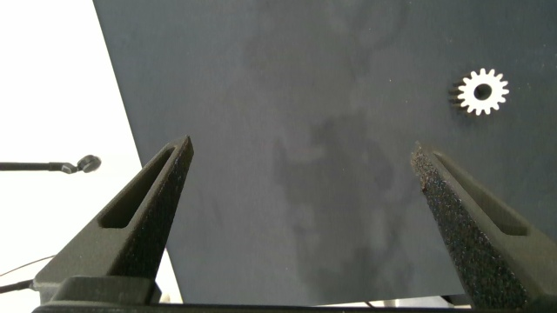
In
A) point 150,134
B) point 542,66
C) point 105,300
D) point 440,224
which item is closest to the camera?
point 105,300

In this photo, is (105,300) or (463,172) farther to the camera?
(463,172)

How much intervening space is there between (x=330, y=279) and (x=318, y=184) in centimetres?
12.2

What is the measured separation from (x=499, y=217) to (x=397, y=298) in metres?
0.300

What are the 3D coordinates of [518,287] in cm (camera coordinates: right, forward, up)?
(5.6, 6.6, -3.1)

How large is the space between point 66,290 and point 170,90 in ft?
1.060

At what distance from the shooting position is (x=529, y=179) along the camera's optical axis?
28.6 cm

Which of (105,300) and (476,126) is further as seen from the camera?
(476,126)

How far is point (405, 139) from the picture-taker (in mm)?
304

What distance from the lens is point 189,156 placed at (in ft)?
0.404

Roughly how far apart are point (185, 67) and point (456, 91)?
0.298 meters

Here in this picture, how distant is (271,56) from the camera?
31.9 cm

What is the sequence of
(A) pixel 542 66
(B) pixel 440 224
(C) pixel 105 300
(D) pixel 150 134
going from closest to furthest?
(C) pixel 105 300 → (B) pixel 440 224 → (A) pixel 542 66 → (D) pixel 150 134

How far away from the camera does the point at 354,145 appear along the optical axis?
1.039 ft

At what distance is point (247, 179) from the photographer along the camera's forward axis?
13.76 inches

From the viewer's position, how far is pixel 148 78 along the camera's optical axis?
352 millimetres

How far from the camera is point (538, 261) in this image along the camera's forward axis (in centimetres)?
7.0

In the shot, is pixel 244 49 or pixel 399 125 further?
pixel 244 49

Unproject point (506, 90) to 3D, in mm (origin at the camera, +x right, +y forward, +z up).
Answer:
(211, 258, 60)

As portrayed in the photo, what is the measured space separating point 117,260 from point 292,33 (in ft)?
0.972

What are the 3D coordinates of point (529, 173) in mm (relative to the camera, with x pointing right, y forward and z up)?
(256, 285, -18)

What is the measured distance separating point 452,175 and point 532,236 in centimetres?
2.9

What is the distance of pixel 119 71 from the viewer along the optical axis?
358 millimetres
